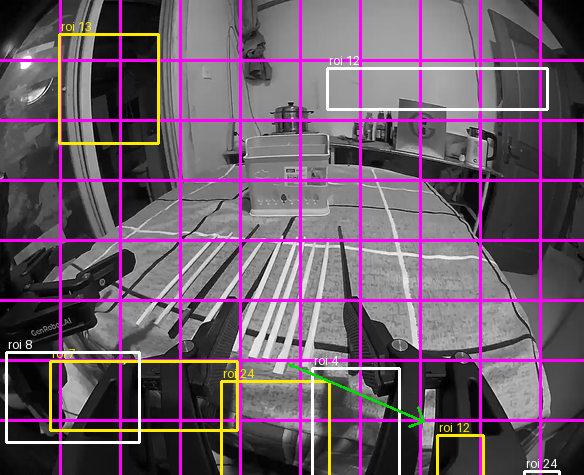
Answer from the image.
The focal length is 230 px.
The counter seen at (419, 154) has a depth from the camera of 105.2 cm.
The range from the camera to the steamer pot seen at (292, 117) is 131.9 cm.
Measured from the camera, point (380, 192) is 49.4 cm away.
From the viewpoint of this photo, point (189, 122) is 110.1 cm away.
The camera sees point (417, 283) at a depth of 22.8 cm.
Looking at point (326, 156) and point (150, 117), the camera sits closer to point (326, 156).
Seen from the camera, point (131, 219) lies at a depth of 44.5 cm.
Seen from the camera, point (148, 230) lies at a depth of 38.8 cm.
